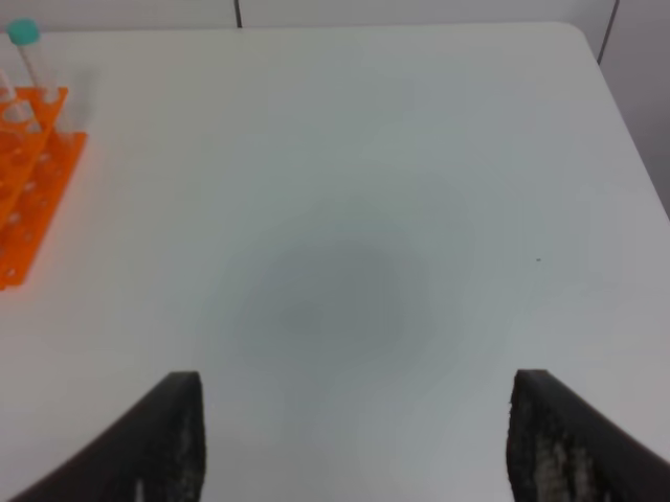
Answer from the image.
pixel (296, 120) camera distance	58cm
pixel (616, 127) observed depth	57cm
estimated depth of pixel (193, 306)	44cm
